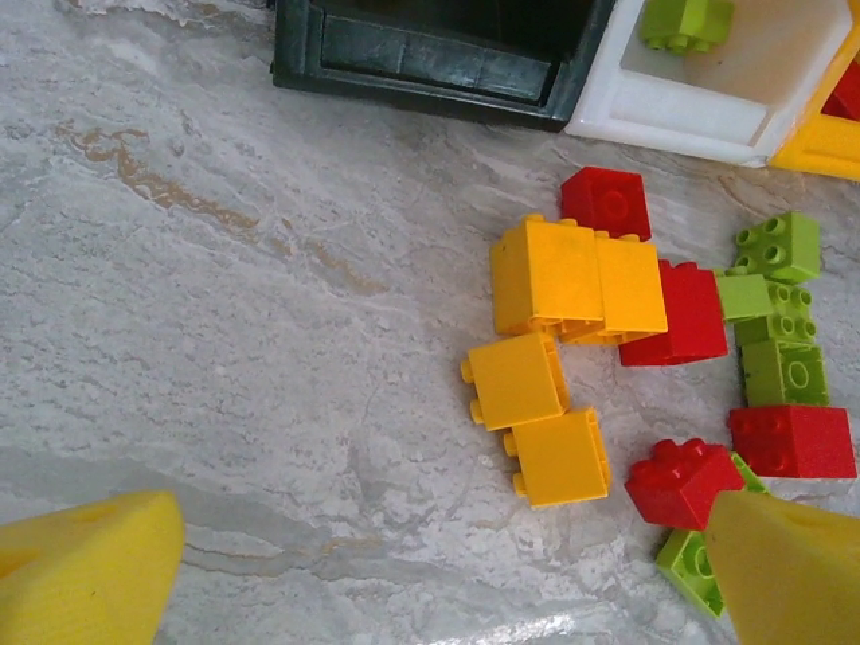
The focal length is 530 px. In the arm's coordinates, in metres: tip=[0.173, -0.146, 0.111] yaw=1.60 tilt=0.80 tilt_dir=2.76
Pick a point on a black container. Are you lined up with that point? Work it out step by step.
Black container: pixel (508, 61)
Going straight down, the gripper lands at: (335, 495)
Gap right in the picture ≈ 0.050 m
Gap up in the picture ≈ 0.160 m
Picture right, in the arm's axes = (cos(yaw), sin(yaw)) = (cos(1.60), sin(1.60)) = (-0.029, 1.000)
Picture up, in the arm's axes = (-sin(yaw), cos(yaw)) = (-1.000, -0.029)
Move = gap right · picture right + gap up · picture up = 0.050 · (-0.029, 1.000) + 0.160 · (-1.000, -0.029) = (-0.161, 0.045) m
Target = tip + move = (0.173, -0.146) + (-0.161, 0.045) = (0.012, -0.101) m
Length of the move = √((-0.161)² + 0.045²) = 0.167 m
Lined up (within 0.02 m)? 0.167 ≥ 0.02, so no
